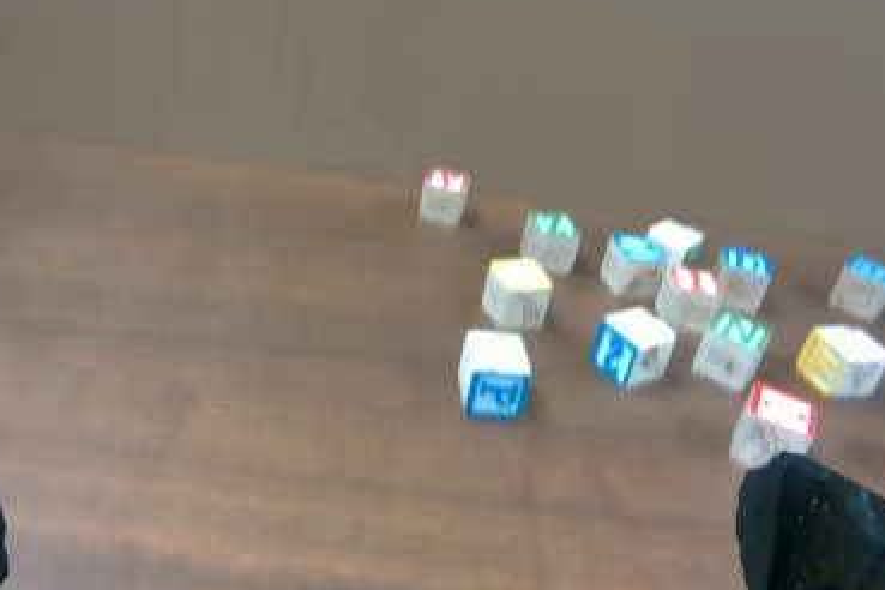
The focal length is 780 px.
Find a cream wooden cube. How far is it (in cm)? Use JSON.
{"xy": [519, 286], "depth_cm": 45.9}
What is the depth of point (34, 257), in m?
0.472
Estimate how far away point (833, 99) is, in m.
0.599
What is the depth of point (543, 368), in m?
0.435
